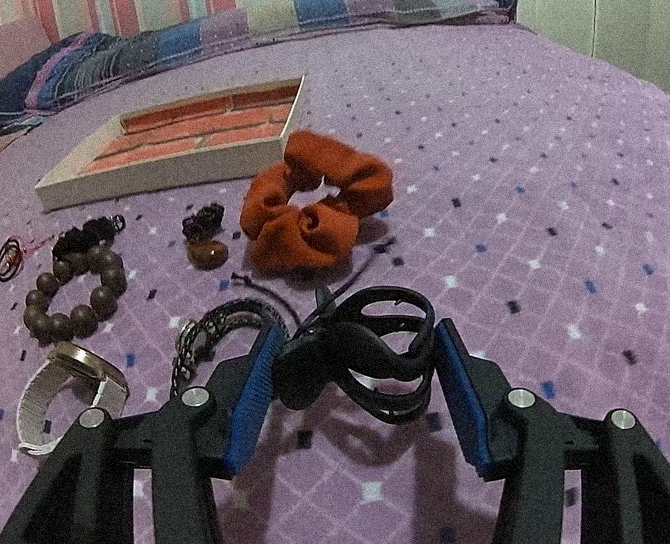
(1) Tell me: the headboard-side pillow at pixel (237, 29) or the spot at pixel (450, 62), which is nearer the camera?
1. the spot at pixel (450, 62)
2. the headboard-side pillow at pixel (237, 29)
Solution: 1
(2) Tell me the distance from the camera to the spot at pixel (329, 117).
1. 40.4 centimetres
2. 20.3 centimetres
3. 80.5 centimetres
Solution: 1
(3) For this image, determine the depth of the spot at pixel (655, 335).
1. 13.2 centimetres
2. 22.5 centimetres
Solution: 1
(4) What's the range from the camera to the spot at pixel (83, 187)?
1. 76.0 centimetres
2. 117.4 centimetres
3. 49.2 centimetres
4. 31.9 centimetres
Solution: 4
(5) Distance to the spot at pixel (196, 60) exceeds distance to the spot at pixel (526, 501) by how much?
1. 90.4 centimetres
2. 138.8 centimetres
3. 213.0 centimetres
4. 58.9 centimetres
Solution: 1
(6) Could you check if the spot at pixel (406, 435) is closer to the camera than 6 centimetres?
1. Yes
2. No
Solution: 2
